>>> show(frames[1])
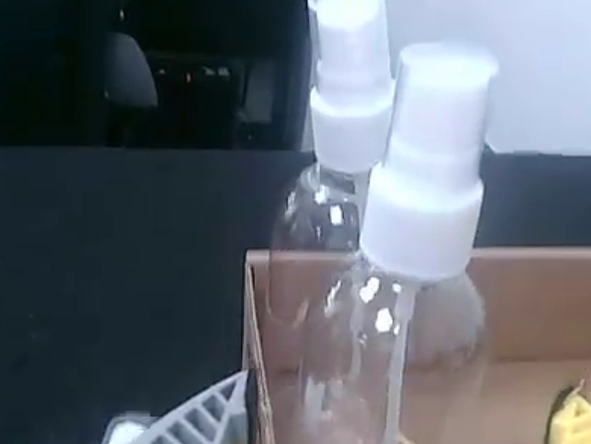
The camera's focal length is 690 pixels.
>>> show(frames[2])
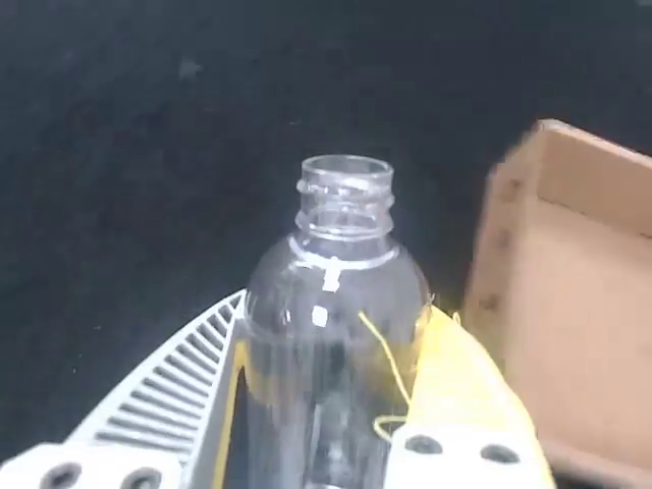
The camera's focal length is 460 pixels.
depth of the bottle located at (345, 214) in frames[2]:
11 cm.
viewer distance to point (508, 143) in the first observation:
116 cm.
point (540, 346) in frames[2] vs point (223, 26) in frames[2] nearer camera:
Point (540, 346) in frames[2].
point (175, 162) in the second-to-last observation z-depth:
41 cm.
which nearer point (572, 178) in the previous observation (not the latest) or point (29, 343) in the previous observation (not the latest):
Point (29, 343) in the previous observation (not the latest).
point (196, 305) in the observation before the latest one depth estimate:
30 cm.
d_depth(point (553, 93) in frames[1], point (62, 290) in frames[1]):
74 cm.
